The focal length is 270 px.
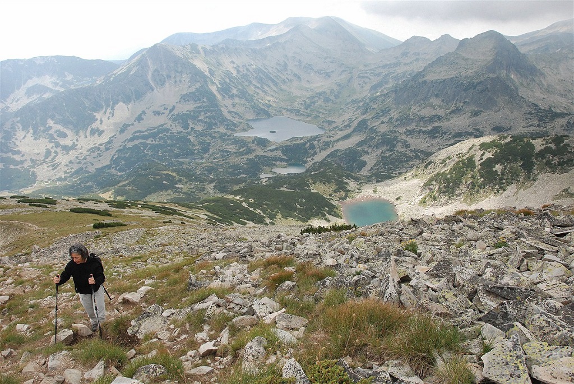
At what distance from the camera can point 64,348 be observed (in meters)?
7.47

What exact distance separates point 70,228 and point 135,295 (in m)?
35.5

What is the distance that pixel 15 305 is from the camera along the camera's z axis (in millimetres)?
12656

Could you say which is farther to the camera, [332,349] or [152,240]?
[152,240]

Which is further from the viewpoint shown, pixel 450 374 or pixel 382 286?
pixel 382 286

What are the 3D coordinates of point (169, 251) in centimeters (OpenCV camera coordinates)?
(-1075, 546, 2489)

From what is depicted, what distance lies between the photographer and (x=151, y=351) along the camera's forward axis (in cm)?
682

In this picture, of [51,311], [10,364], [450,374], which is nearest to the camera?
[450,374]

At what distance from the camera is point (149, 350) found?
275 inches

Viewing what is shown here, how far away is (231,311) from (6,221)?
51503 millimetres

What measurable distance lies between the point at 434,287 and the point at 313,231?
2219cm

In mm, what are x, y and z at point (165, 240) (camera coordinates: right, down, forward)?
(-14090, 5662, 31719)

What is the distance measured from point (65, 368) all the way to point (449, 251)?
1427 cm

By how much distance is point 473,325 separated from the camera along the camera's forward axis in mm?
5617

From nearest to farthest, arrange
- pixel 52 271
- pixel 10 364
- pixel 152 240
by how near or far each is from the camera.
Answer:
pixel 10 364
pixel 52 271
pixel 152 240

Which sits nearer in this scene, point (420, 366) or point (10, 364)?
point (420, 366)

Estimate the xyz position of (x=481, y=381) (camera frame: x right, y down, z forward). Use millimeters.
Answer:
(2844, 2766, 3988)

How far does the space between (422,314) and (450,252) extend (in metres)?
8.08

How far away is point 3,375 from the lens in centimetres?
637

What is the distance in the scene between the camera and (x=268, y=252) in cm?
1609

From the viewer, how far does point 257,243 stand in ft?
65.4

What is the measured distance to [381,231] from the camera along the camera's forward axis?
2045 centimetres

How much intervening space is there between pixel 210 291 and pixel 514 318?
8.84 metres
